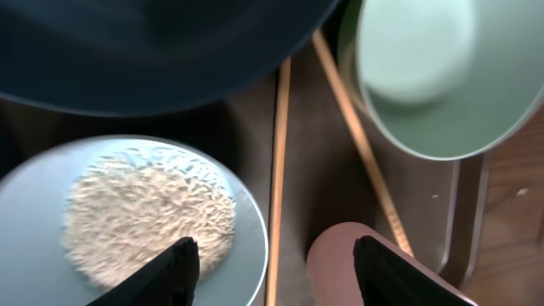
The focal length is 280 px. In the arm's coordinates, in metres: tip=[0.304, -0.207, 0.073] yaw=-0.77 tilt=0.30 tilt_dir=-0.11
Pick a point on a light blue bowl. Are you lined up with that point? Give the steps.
Light blue bowl: at (40, 280)
Where the gripper would land: (241, 172)
Offset right in the image ~ -0.102 m
Offset up in the image ~ -0.037 m
Image right, in the arm's axes = (cos(yaw), sin(yaw)) = (cos(-0.77), sin(-0.77)) = (0.718, -0.696)
Image up, in the arm's axes = (-sin(yaw), cos(yaw)) = (0.696, 0.718)
Move = offset right * image right + offset up * image up = -0.102 * (0.718, -0.696) + (-0.037) * (0.696, 0.718) = (-0.099, 0.044) m
New position = tip + move = (0.304, -0.207) + (-0.099, 0.044) = (0.205, -0.163) m
Length of the move = sqrt((-0.099)**2 + 0.044**2) = 0.108 m
Lined up (within 0.02 m)? 0.108 >= 0.02, so no
